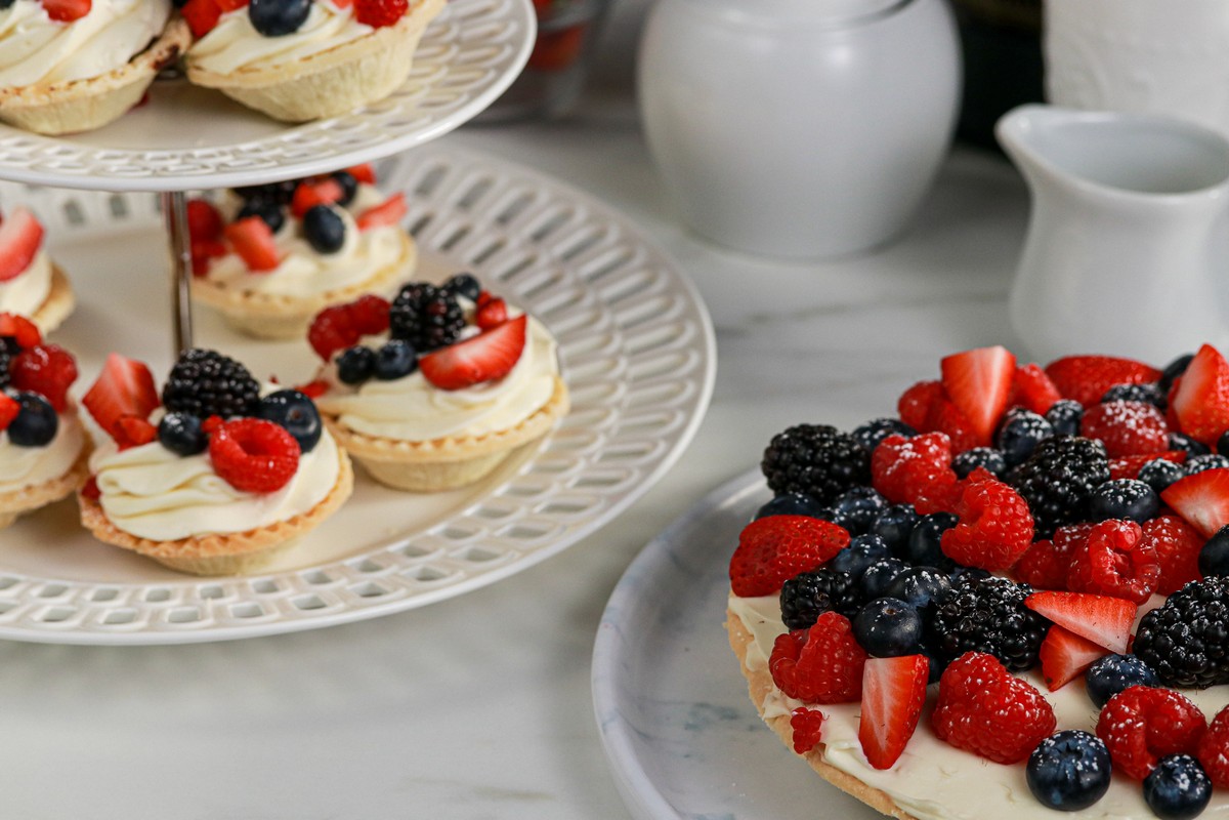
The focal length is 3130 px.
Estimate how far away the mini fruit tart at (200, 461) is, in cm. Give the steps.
Edges: (82, 483), (355, 481)
Actual span ~ 7.0 cm
Span in pixels = sqrt((355 - 82)**2 + (483 - 481)**2) = 273 px
Distance = focal length * actual span / span in pixels = 3130 * 7.0 / 273 = 80.3 cm
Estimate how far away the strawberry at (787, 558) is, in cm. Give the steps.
Edges: (733, 593), (841, 526)
Actual span ~ 3.1 cm
Span in pixels = sqrt((841 - 733)**2 + (593 - 526)**2) = 127 px
Distance = focal length * actual span / span in pixels = 3130 * 3.1 / 127 = 76.4 cm
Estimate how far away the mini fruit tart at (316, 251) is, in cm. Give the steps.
Edges: (192, 283), (413, 239)
Actual span ~ 6.6 cm
Span in pixels = sqrt((413 - 192)**2 + (283 - 239)**2) = 225 px
Distance = focal length * actual span / span in pixels = 3130 * 6.6 / 225 = 91.8 cm
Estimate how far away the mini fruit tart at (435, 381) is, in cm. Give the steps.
Edges: (302, 388), (567, 388)
Actual span ~ 7.2 cm
Span in pixels = 567 - 302 = 265 px
Distance = focal length * actual span / span in pixels = 3130 * 7.2 / 265 = 85.0 cm
